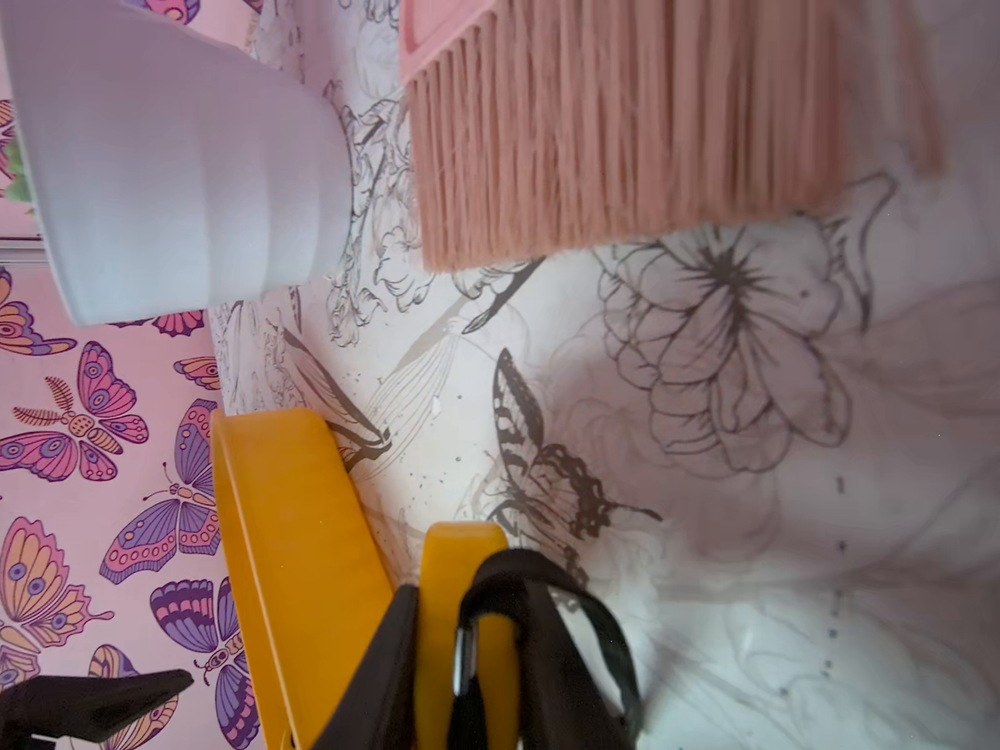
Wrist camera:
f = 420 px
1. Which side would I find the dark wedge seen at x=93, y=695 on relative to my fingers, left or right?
With respect to the fingers, the dark wedge seen at x=93, y=695 is located on the left.
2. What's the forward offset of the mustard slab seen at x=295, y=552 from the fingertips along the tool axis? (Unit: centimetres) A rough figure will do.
In the pointing direction, the distance still to close between the jaws and the mustard slab seen at x=295, y=552 is 9cm.
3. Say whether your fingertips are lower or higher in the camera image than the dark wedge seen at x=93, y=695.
The fingertips are higher in the camera image.
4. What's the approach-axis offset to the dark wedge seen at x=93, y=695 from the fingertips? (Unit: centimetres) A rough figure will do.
Along where the gripper points, the separation between its tips and the dark wedge seen at x=93, y=695 is 6cm.
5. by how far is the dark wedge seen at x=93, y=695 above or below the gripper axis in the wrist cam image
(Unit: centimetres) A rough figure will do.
According to the wrist camera, the dark wedge seen at x=93, y=695 sits relative to the claw's center line at 16cm down.
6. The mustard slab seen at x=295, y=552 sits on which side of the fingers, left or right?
Relative to the end effector, the mustard slab seen at x=295, y=552 falls on the left.
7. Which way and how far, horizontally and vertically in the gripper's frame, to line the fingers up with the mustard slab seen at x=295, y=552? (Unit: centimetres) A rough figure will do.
To line the gripper up with the mustard slab seen at x=295, y=552 in its own frame, it should move 9cm left and 9cm down.
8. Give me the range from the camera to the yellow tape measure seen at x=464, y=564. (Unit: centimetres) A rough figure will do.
The distance from the camera to the yellow tape measure seen at x=464, y=564 is 9cm.
